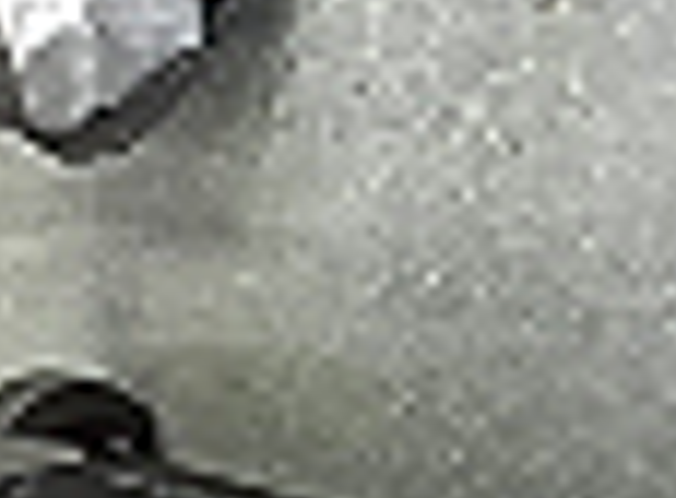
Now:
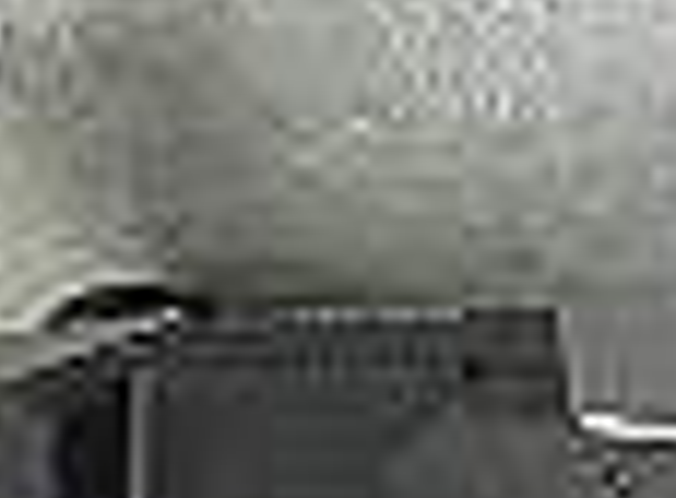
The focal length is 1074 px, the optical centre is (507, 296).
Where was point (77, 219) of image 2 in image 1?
[39, 285]
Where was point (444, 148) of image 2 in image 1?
[376, 303]
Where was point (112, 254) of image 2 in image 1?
[68, 332]
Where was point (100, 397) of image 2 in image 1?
out of view
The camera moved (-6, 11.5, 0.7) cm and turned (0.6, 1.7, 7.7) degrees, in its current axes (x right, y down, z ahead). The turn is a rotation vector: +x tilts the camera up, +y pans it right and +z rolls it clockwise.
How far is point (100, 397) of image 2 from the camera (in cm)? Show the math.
In image 1: out of view, so can't triangulate
Depth: about 50.3 cm
